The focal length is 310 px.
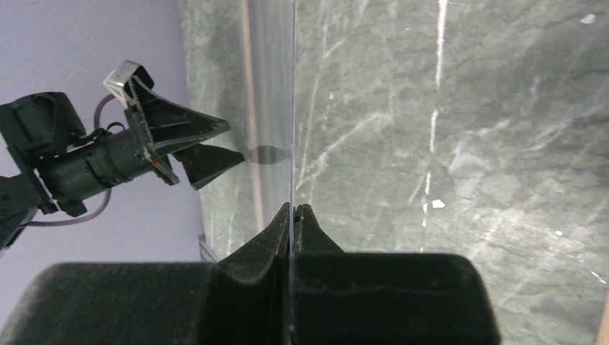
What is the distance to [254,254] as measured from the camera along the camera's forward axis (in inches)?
3.34

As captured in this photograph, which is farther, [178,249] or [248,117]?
[178,249]

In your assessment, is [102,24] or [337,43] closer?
[337,43]

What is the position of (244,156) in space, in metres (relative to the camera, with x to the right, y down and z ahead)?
(-0.092, -0.021, 0.437)

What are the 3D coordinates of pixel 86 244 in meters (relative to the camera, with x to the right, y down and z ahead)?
(-0.398, 0.130, 0.548)

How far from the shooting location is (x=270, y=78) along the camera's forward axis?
0.347m

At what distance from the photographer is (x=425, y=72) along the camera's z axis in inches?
7.90

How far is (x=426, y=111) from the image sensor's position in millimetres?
205

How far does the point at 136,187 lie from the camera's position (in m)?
0.577

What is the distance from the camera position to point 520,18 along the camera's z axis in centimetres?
15.5

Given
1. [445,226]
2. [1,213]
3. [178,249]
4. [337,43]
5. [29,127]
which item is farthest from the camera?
[178,249]

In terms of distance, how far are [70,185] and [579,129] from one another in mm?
439

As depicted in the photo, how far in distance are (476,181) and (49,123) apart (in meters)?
0.413

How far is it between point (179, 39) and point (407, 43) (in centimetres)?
49.8

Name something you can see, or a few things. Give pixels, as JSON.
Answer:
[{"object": "clear pane", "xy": [284, 108]}]

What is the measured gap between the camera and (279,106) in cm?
34.2

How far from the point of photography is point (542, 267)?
0.167 meters

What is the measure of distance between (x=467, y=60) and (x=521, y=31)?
0.028 metres
